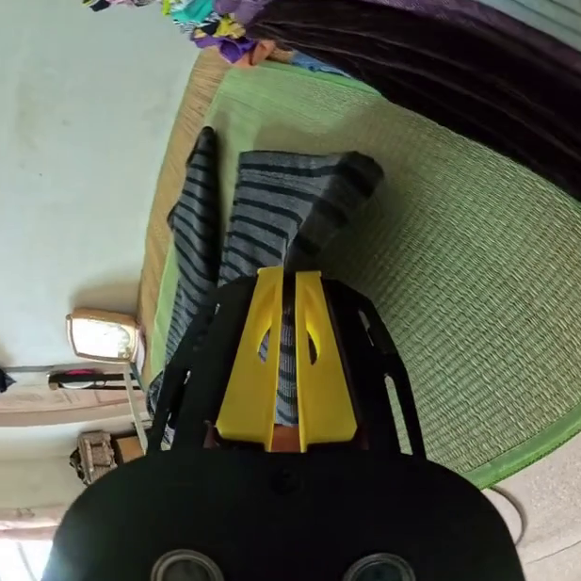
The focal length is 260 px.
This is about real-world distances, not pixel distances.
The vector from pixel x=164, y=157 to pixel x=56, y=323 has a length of 821 millimeters.
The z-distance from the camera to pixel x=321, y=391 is 70 millimeters.
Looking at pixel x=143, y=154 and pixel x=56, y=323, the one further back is pixel x=56, y=323.
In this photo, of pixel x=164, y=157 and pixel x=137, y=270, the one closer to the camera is pixel x=164, y=157.
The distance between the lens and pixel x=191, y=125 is 501 millimeters.
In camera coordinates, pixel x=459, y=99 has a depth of 102 millimeters.
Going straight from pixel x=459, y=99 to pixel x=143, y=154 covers 767 millimeters.
